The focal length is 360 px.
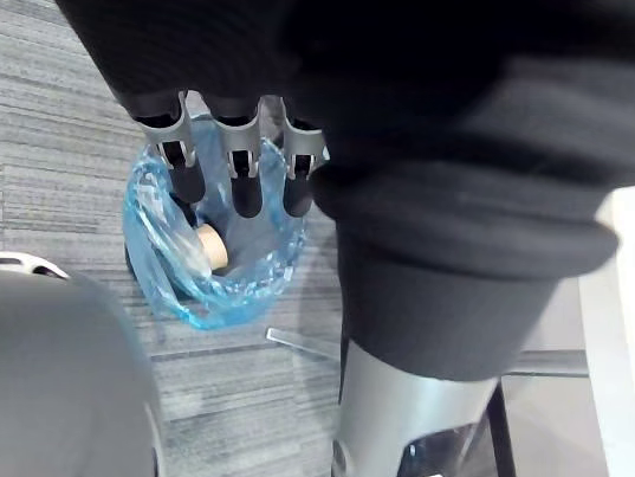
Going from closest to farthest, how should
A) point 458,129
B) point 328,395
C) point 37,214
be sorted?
point 458,129, point 37,214, point 328,395

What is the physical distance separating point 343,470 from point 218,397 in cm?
57.7

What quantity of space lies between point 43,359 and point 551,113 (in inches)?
8.30

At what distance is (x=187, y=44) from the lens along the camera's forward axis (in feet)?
0.236

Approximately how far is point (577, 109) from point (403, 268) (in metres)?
0.034

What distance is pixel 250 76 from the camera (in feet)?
0.265

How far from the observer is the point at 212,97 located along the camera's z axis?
10.9 cm

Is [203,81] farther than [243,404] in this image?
No

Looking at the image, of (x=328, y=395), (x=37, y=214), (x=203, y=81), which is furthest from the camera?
(x=328, y=395)

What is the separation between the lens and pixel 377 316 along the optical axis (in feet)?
0.223

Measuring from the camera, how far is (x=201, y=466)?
557 millimetres

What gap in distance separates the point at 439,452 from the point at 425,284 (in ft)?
0.136

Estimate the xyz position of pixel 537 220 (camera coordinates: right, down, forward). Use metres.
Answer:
(0.036, -0.003, 0.060)

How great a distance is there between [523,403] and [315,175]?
1192mm

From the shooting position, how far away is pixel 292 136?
14.2 centimetres

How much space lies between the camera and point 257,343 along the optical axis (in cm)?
65.5

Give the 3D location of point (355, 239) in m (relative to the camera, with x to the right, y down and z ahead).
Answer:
(0.007, 0.000, 0.064)

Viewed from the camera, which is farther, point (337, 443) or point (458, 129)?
point (337, 443)

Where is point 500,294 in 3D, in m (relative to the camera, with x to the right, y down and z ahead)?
(0.032, 0.010, 0.063)

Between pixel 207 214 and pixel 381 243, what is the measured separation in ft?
1.909

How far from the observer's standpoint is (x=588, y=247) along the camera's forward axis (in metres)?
0.064

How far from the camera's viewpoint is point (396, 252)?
0.201 ft

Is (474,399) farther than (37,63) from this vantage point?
No
